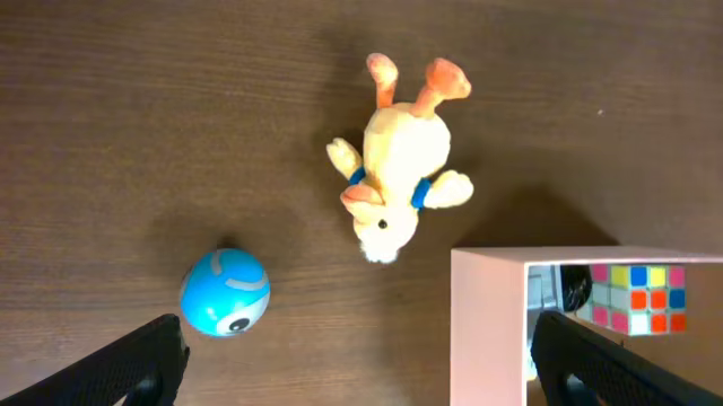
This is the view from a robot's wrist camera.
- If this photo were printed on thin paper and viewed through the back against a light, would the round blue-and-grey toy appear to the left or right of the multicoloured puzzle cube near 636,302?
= right
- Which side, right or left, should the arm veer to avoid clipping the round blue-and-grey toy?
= right
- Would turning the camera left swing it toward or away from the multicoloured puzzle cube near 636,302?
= away from
